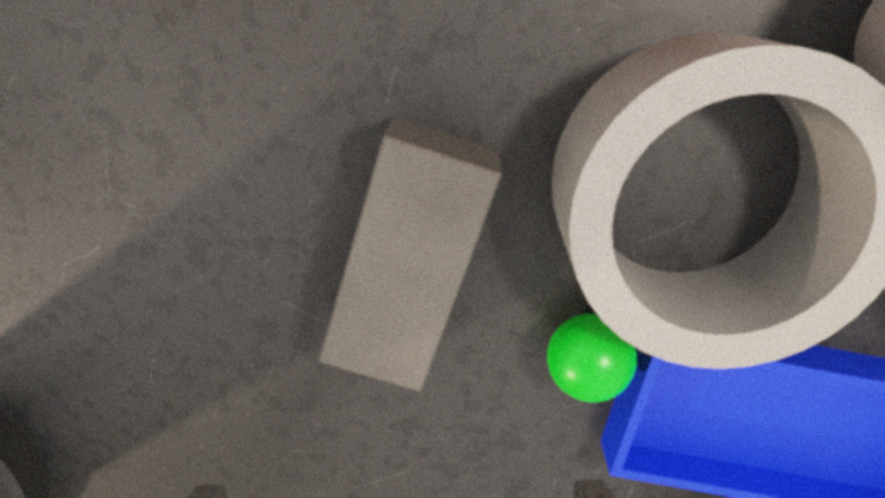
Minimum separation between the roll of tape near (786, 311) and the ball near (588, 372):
0.8 cm
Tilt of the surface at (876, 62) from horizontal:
78 deg
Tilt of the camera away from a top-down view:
23 deg
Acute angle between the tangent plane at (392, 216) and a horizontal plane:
0 deg
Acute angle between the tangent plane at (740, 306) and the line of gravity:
0 deg
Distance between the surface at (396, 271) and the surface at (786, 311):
12.7 cm
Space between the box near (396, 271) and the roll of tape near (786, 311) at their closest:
2.1 cm
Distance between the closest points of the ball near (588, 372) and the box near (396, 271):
4.2 cm
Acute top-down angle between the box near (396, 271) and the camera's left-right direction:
72 deg
